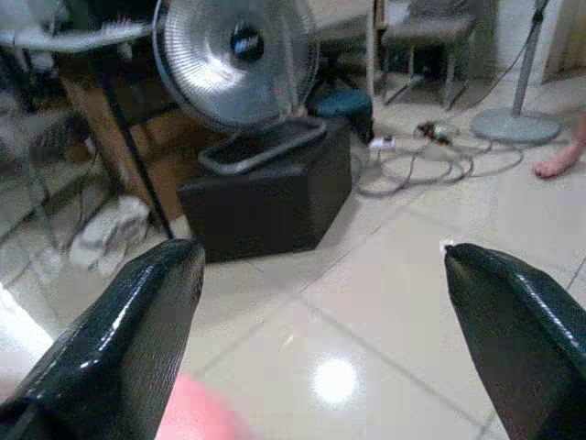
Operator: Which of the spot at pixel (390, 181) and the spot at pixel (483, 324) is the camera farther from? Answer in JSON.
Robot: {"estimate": "spot at pixel (390, 181)"}
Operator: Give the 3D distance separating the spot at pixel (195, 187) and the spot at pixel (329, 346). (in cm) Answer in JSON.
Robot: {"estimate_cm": 53.5}
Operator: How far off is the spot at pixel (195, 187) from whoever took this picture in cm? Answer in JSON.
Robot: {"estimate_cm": 100.0}
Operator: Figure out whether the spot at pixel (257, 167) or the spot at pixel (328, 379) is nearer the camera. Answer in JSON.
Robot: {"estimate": "spot at pixel (328, 379)"}
